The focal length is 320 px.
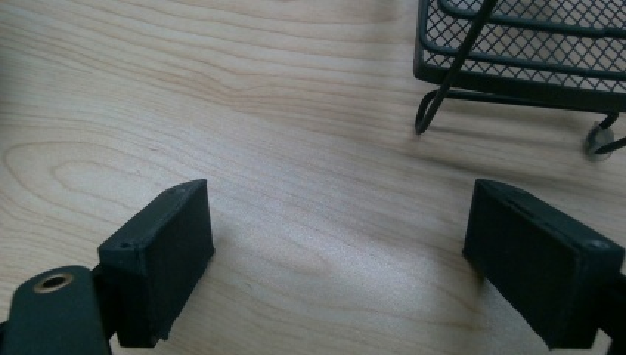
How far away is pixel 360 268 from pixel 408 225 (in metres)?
0.021

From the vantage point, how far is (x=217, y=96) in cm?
13.0

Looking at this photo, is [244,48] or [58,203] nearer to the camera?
[58,203]

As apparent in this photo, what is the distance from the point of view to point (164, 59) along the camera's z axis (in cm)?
14.1

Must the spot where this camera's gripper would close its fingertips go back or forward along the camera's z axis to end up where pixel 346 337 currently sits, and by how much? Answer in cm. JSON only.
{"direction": "back", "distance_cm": 2.4}

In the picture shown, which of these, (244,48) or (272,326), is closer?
(272,326)

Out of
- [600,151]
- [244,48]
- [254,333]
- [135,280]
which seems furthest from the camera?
[244,48]

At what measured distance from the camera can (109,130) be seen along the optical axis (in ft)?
0.403

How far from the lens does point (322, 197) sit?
0.109 m

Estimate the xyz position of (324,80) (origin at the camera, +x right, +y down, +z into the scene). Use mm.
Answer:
(5, -40, 134)

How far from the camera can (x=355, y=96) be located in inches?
5.11

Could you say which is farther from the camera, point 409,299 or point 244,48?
point 244,48

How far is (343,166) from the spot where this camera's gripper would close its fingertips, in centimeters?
1.1

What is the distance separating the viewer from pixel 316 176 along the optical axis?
0.369 feet

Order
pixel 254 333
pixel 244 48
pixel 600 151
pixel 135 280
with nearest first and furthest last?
pixel 135 280
pixel 254 333
pixel 600 151
pixel 244 48

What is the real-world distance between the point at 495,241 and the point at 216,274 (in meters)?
0.077

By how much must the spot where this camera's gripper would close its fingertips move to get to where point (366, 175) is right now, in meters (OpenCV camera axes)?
(0.010, -0.007, 0.000)

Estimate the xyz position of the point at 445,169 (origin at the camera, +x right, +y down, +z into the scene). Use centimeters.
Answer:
(4.7, -0.3, 11.3)

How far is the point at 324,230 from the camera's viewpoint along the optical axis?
10.3 cm

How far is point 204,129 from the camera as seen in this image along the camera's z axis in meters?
0.123

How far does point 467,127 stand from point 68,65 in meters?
0.170

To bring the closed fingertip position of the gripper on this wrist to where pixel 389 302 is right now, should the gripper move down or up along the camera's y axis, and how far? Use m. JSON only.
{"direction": "down", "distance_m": 0.030}

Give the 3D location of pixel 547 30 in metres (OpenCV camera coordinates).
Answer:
(0.055, -0.034, 0.074)

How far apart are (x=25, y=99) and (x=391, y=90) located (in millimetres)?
150

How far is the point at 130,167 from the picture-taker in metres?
0.115

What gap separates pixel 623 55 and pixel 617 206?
2.51 inches

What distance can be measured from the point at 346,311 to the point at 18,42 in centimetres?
18.5
